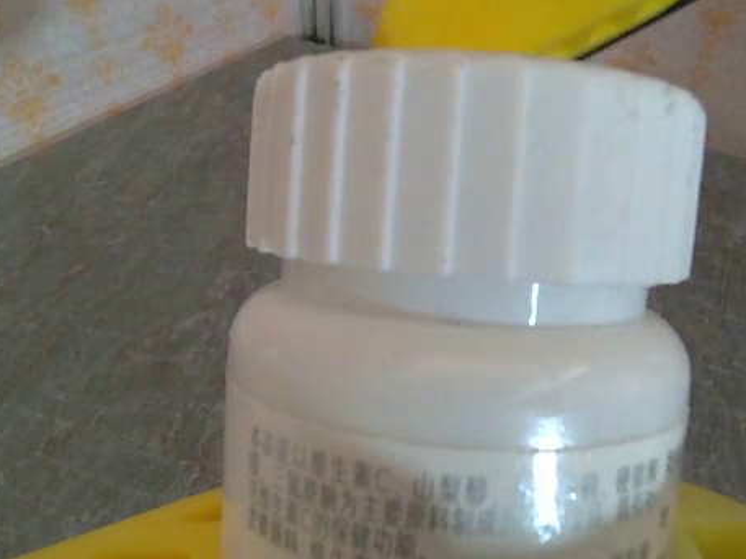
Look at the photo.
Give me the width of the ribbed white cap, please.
0.7 inches

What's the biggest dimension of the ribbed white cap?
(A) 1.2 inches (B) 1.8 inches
(B)

